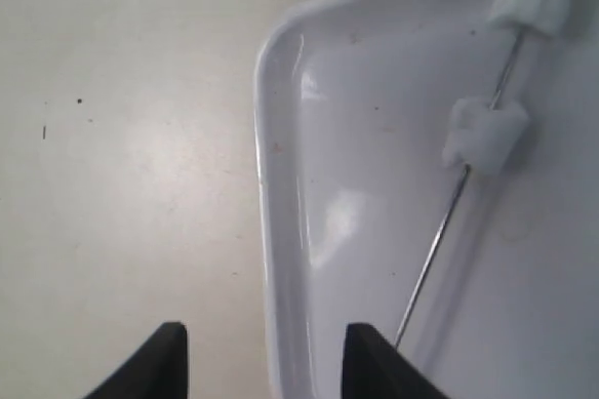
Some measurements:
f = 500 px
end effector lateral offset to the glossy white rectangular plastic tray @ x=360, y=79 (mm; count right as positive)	39
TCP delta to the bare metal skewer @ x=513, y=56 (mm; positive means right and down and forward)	85, -65, 81
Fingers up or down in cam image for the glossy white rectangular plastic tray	up
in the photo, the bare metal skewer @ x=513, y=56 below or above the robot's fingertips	above
